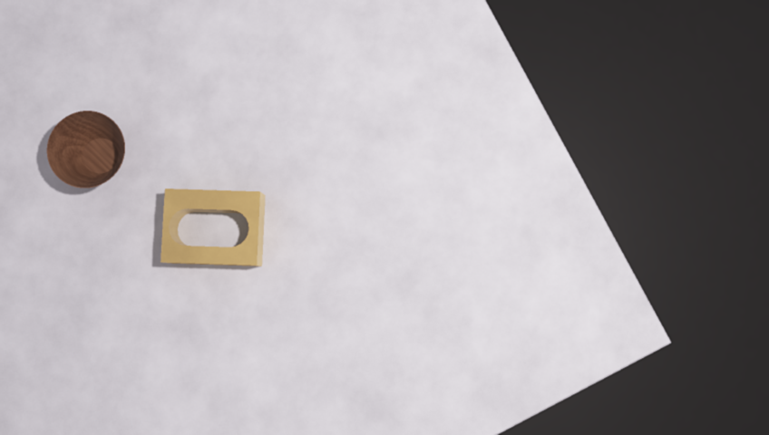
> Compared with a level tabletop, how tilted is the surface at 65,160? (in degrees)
63°
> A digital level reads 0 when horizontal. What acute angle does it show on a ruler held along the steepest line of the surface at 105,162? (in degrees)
0°
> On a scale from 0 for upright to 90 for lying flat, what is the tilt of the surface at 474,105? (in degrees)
90°
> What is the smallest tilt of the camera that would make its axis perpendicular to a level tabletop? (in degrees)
5°
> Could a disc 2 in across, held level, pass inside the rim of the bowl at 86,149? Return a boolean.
True
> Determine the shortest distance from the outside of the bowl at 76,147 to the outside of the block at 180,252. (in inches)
2 in
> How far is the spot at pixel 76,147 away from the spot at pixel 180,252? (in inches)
7 in
